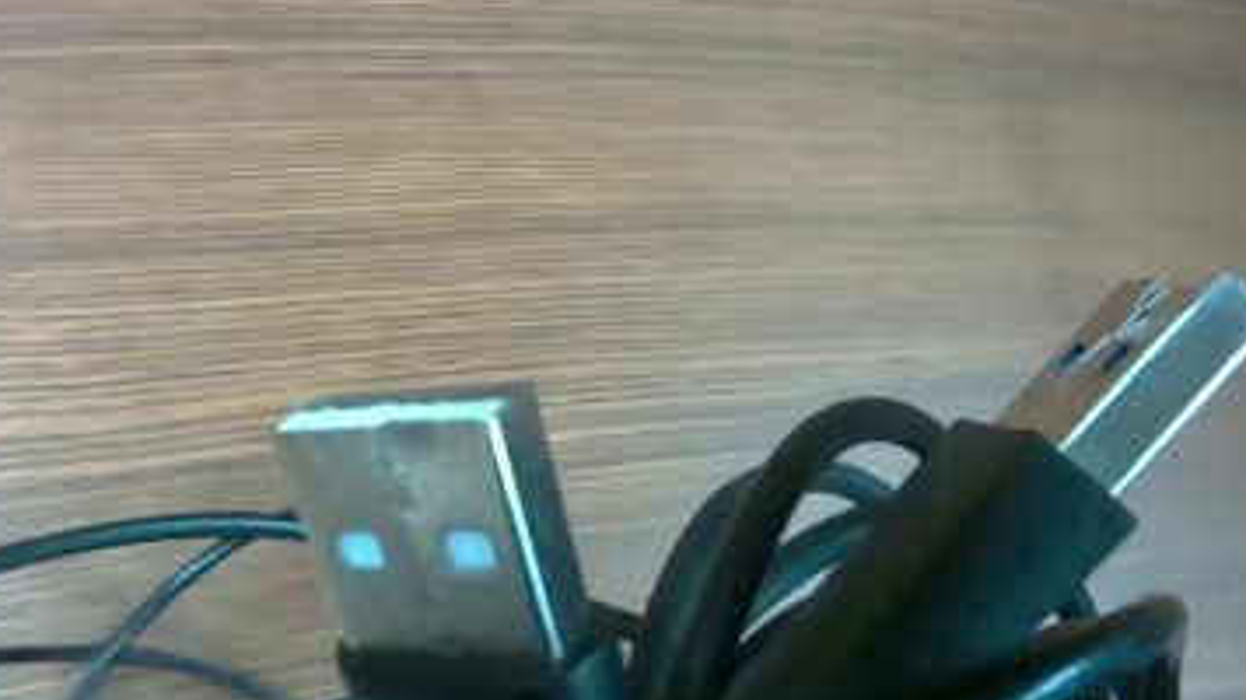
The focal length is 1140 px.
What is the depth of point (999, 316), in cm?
38.3
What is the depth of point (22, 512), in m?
0.257
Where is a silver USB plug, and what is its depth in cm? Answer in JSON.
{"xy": [425, 484], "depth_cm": 7.2}
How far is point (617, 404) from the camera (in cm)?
32.1
